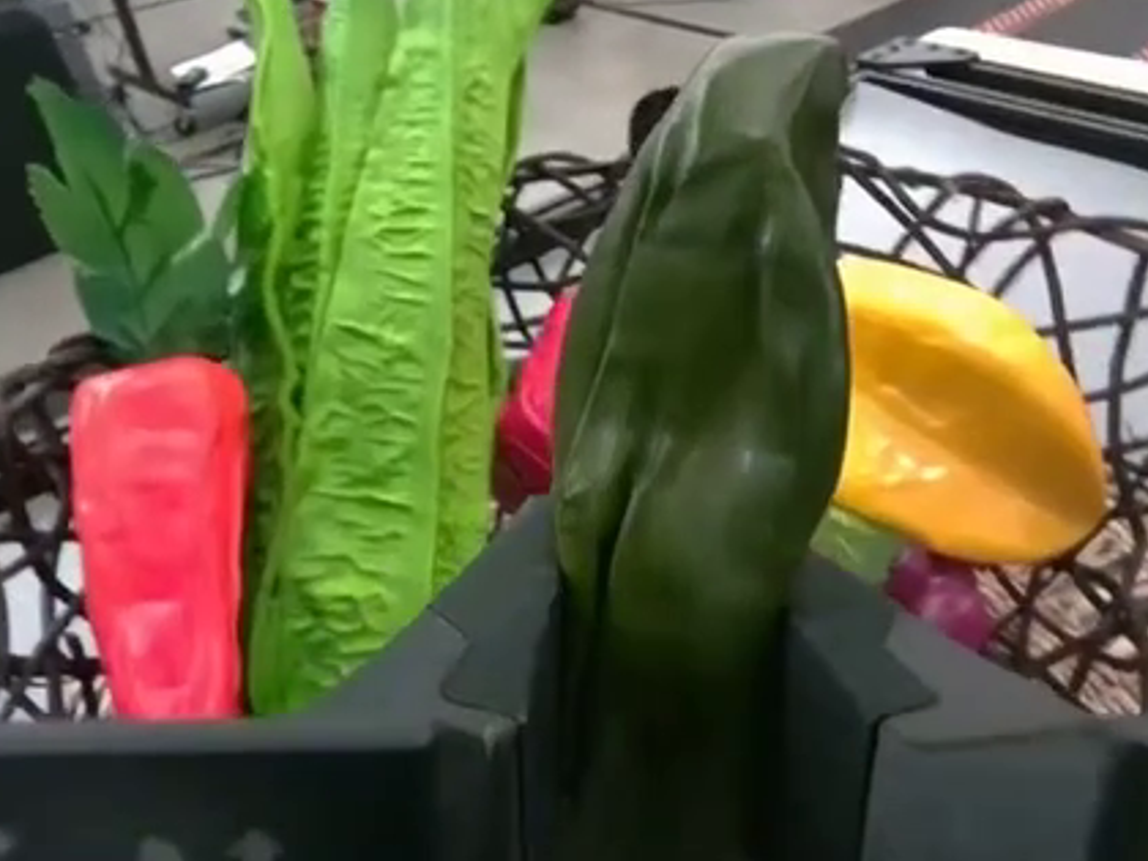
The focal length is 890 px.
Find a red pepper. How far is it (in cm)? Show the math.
Position in the image: (157, 414)
Opposite edges: (80, 538), (239, 538)
Size in the image = 239 − 80 = 159 px
Real size ≈ 3.5 cm
Depth = focal length × real size ÷ size in the image = 890 × 3.5 ÷ 159 = 19.6 cm
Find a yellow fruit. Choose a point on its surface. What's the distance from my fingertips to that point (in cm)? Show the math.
Where the fingertips would meet: at (639, 537), depth ≈ 11.0 cm
Yellow fruit: at (971, 471), depth ≈ 21.6 cm
Forward = object depth − fingertip depth = 21.6 − 11.0 = 10.6 cm
Right of the fingertips ≈ 9.1 cm
Down from the fingertips ≈ 0.3 cm
Straight-line distance = √(forward² + right² + down²) = √(10.6² + 9.1² + 0.3²) = 14.0 cm
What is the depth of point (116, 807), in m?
0.036
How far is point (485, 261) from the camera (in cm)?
24.6
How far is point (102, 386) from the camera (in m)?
0.211
